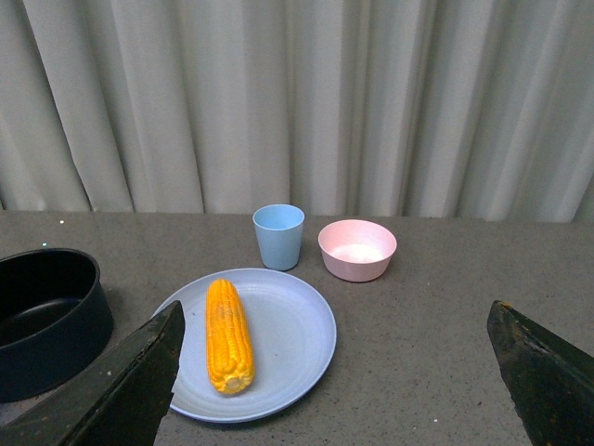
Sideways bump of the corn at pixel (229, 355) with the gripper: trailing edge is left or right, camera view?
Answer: Right
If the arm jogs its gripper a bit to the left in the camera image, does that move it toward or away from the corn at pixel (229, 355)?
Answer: Toward
